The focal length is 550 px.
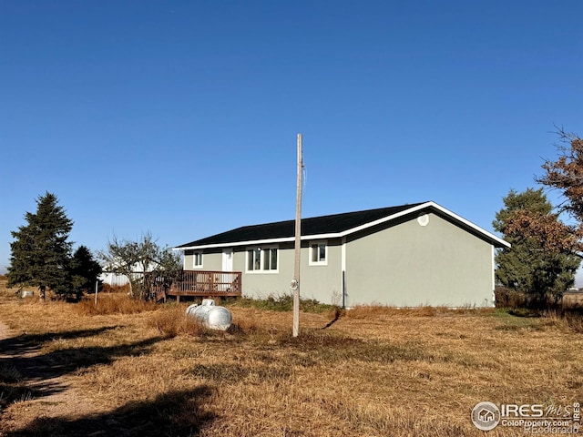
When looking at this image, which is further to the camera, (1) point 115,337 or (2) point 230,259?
(2) point 230,259

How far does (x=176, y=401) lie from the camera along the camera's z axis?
681 centimetres

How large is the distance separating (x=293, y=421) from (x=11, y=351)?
25.4 feet

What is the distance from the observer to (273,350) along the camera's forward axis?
1116 centimetres

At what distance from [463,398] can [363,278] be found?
15.3 meters

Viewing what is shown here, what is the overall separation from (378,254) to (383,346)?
448 inches

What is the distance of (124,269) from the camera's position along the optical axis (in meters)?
25.6

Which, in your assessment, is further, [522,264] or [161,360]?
[522,264]

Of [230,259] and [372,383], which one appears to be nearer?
[372,383]

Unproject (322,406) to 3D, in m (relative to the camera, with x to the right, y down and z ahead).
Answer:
(0.36, 2.24, 6.60)

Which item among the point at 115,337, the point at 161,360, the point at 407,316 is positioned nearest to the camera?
the point at 161,360

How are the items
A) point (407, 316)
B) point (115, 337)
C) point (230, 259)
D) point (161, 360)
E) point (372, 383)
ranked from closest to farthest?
point (372, 383), point (161, 360), point (115, 337), point (407, 316), point (230, 259)

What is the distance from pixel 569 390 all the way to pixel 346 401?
3245 mm

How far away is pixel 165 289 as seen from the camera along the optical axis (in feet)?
85.9

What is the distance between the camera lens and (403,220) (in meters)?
23.5

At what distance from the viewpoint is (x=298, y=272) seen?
13211mm

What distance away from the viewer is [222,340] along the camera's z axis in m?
12.4

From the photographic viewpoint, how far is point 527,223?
54.6ft

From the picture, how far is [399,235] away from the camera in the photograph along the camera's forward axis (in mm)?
23359

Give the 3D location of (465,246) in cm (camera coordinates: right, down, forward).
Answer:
(781, 125, 2489)

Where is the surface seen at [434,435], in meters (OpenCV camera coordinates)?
(1.43, 2.16, 5.51)

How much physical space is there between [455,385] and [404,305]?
15.6 m

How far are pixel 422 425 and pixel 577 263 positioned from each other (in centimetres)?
3232
